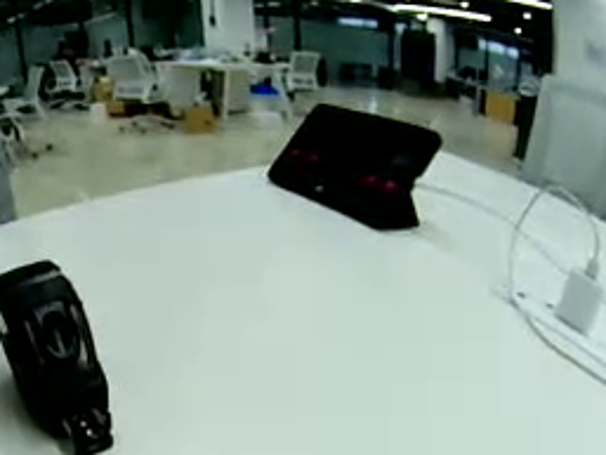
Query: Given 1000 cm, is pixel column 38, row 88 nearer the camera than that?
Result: yes
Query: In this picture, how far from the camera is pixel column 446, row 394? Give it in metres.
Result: about 0.312 m
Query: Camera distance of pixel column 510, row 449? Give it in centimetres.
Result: about 27.4 cm
